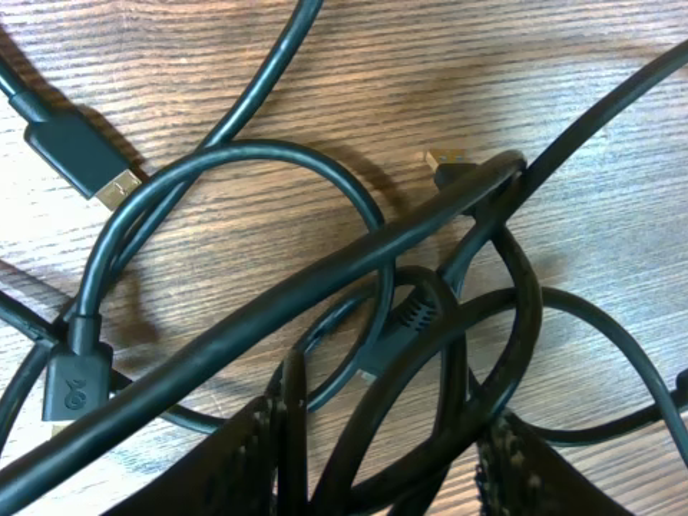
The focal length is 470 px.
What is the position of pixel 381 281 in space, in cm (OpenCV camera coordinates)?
(1.3, 0.8, 14.9)

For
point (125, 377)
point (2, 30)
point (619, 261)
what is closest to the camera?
point (2, 30)

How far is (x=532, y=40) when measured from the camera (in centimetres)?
15.2

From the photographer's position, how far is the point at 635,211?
0.181m

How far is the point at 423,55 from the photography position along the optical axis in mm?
146

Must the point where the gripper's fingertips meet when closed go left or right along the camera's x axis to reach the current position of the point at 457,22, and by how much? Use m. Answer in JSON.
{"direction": "right", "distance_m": 0.029}

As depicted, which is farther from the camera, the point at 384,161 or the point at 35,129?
the point at 384,161

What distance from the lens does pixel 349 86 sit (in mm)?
145

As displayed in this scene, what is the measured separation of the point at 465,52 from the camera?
0.149m

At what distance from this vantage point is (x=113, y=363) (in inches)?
6.12

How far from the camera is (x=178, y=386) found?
3.12 inches

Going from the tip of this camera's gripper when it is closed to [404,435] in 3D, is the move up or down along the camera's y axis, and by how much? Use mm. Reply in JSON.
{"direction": "down", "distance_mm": 39}

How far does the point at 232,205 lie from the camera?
14.8cm

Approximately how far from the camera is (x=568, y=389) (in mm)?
202

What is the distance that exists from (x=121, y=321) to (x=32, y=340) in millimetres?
25

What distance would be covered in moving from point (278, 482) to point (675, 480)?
0.262m

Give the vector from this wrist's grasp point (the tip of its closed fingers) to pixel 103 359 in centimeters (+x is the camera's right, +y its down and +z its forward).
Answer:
(-7.4, -0.6, 4.0)

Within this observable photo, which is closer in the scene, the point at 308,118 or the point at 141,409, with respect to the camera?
the point at 141,409

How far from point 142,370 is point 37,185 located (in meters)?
0.064

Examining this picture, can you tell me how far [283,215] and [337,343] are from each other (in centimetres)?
5.1

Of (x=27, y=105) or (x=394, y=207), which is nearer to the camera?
(x=27, y=105)

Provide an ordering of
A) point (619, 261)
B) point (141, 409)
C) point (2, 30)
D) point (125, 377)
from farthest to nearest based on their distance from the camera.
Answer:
point (619, 261), point (125, 377), point (2, 30), point (141, 409)

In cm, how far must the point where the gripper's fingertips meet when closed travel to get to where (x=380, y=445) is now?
10.3

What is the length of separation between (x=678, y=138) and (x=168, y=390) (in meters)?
0.203

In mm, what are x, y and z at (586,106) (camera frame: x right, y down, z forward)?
(89, -56, 163)

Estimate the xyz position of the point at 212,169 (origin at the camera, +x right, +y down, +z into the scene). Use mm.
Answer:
(-39, -27, 144)

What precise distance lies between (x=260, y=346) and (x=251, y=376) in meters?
0.012
